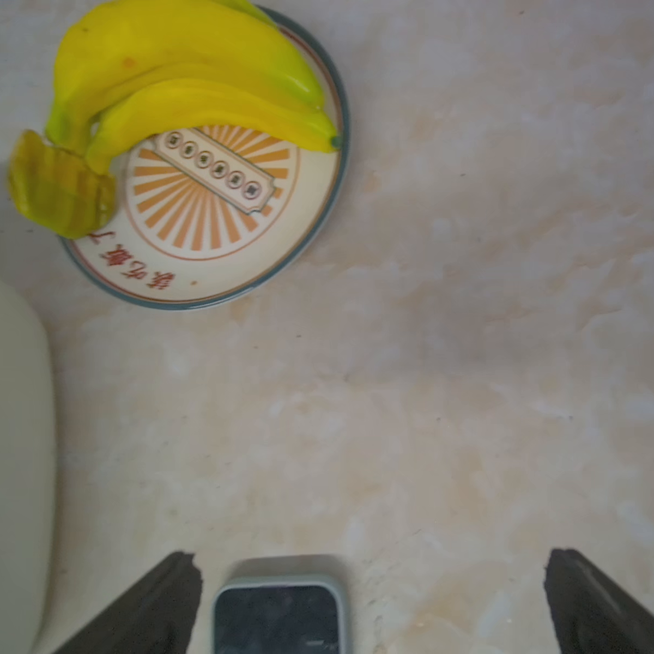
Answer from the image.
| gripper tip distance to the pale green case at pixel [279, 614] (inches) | 5.7 |
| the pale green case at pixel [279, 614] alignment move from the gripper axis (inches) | 2.1 left, 4.9 down |
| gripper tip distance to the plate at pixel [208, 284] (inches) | 7.3 |
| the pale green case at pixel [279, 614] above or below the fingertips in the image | below |
